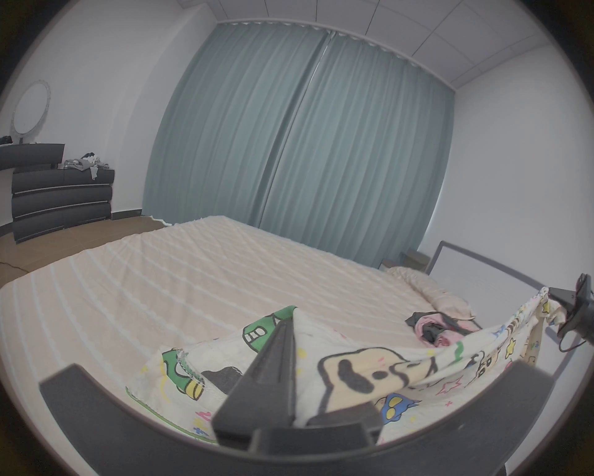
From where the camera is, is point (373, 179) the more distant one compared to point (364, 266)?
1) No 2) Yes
2
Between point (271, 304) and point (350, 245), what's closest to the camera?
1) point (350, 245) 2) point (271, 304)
2
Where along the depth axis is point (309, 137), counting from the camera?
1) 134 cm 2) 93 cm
1
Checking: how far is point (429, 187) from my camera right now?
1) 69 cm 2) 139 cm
2
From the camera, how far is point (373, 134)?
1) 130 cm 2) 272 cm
1
